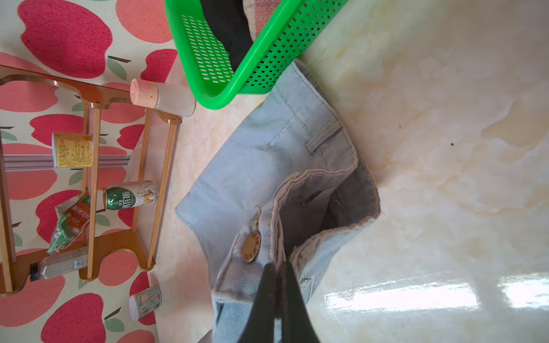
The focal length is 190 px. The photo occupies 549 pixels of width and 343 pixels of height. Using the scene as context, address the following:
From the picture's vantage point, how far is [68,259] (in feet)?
1.730

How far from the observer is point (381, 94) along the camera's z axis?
8.00 inches

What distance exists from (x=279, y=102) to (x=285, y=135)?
43mm

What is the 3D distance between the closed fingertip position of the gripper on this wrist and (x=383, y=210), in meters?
0.160

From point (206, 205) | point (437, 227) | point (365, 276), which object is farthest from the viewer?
point (206, 205)

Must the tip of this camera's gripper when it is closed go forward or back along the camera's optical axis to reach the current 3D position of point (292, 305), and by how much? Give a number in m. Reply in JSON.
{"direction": "back", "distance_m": 0.028}

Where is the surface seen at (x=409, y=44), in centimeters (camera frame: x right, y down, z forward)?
(13.1, -11.0, 18.6)

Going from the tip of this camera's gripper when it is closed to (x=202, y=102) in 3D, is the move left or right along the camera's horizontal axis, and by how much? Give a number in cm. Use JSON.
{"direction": "left", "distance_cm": 9.3}

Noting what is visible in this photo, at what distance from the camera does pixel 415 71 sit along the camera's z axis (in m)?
0.184

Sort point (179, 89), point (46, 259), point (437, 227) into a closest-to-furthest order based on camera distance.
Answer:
point (437, 227)
point (179, 89)
point (46, 259)

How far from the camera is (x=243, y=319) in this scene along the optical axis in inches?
3.70

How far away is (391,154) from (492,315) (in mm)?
144

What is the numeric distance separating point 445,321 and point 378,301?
0.056 metres

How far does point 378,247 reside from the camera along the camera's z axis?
21.0cm

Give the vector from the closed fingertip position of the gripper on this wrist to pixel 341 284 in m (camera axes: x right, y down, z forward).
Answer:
(0.082, 0.085, 0.143)

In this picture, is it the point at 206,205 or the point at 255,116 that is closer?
the point at 255,116

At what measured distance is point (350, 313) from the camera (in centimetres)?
23.1

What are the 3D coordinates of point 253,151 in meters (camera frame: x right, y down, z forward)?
(-0.033, -0.022, 0.308)

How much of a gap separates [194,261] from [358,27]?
537 mm

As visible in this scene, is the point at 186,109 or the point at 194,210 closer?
the point at 194,210

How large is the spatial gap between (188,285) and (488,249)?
0.576 metres

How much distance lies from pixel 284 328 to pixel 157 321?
855 millimetres

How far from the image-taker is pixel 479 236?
0.527ft

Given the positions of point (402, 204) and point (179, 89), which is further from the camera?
point (179, 89)

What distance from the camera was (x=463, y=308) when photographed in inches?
6.63

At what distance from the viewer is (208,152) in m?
0.418

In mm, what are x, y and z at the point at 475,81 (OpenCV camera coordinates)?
(167, -66, 159)
